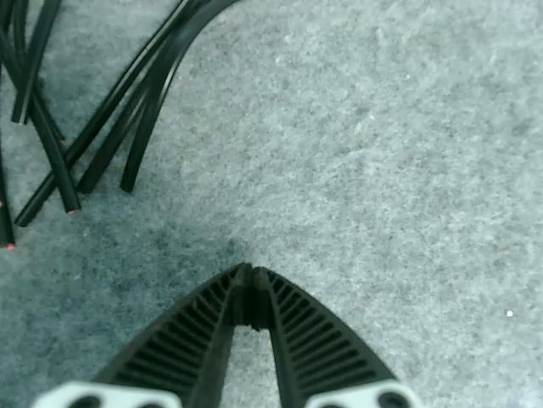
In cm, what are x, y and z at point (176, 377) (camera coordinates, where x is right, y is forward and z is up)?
(-2.2, 8.0, -3.6)

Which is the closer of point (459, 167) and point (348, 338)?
point (348, 338)

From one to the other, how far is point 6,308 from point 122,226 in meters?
0.049

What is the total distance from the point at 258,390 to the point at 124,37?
14.2cm

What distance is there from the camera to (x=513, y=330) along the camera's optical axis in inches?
5.43

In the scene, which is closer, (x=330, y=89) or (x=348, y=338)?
(x=348, y=338)

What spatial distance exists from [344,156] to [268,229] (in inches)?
1.58

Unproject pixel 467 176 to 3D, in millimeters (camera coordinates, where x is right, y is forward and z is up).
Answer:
(71, 146, 11)

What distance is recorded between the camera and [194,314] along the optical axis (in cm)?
10.1

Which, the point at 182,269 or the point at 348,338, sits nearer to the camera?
the point at 348,338

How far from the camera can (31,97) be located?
14.7 centimetres

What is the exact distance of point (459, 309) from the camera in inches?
5.47

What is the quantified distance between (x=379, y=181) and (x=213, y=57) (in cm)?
8.1

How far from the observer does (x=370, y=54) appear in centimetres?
15.4

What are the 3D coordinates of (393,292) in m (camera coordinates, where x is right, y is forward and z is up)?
(0.040, 0.139, -0.032)

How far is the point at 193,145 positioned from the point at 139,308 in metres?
0.062

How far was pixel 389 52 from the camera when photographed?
15.4 cm

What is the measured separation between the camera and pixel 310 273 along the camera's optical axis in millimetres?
140

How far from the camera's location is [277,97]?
0.491 ft

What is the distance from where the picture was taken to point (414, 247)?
0.142 metres

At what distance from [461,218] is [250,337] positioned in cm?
8.9
